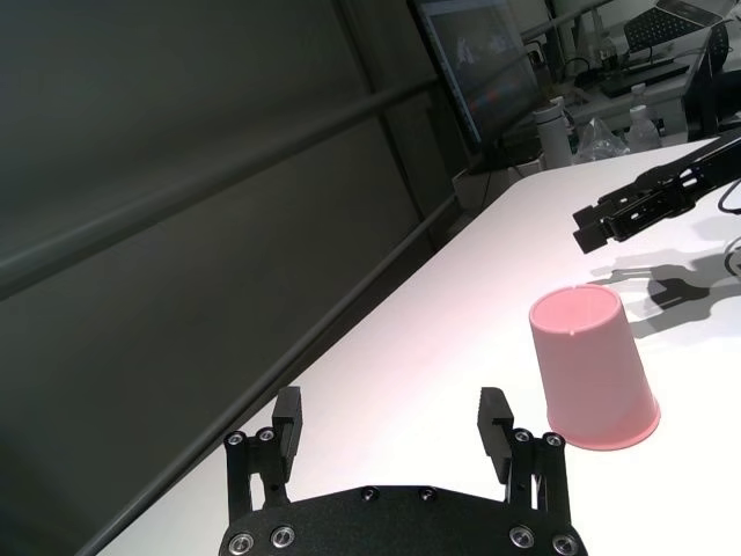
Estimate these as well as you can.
The span of the cup from edge to edge is 56 mm.
In real life, the cup is about 99 mm long.
In this image, the depth of the cup is roughly 253 mm.
